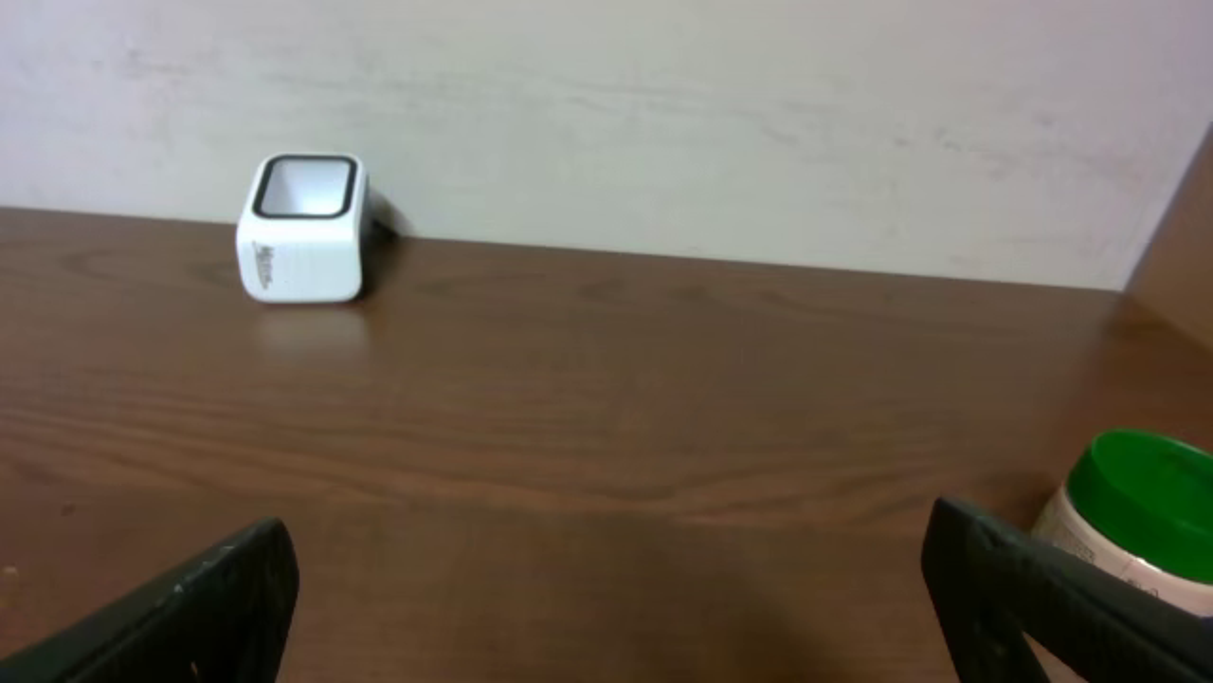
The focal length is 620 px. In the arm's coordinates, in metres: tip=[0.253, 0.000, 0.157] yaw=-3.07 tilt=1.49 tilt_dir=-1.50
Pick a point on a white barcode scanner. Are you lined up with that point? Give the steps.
White barcode scanner: at (306, 221)
Spot straight below the gripper: below the image
Gap right in the image: about -0.220 m
Gap up in the image: about 0.375 m
Image right, in the arm's axes = (cos(yaw), sin(yaw)) = (cos(-3.07), sin(-3.07)) = (-0.997, -0.072)
Image up, in the arm's axes = (-sin(yaw), cos(yaw)) = (0.072, -0.997)
Move = gap right * image right + gap up * image up = -0.220 * (-0.997, -0.072) + 0.375 * (0.072, -0.997) = (0.246, -0.358) m
Goal = tip + move = (0.253, 0.000) + (0.246, -0.358) = (0.499, -0.358) m
Distance to move = sqrt(0.246^2 + (-0.358)^2) = 0.434 m
Lined up (within 0.02 m)? 0.434 >= 0.02, so no
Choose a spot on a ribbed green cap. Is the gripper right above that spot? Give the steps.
Ribbed green cap: at (1140, 486)
Spot straight below the gripper: below the image
Gap right in the image: about 0.227 m
Gap up in the image: about 0.126 m
Image right, in the arm's axes = (cos(yaw), sin(yaw)) = (cos(-3.07), sin(-3.07)) = (-0.997, -0.072)
Image up, in the arm's axes = (-sin(yaw), cos(yaw)) = (0.072, -0.997)
Move = gap right * image right + gap up * image up = 0.227 * (-0.997, -0.072) + 0.126 * (0.072, -0.997) = (-0.217, -0.142) m
Goal = tip + move = (0.253, 0.000) + (-0.217, -0.142) = (0.036, -0.142) m
Distance to move = sqrt((-0.217)^2 + (-0.142)^2) = 0.259 m
Lined up (within 0.02 m)? 0.259 >= 0.02, so no
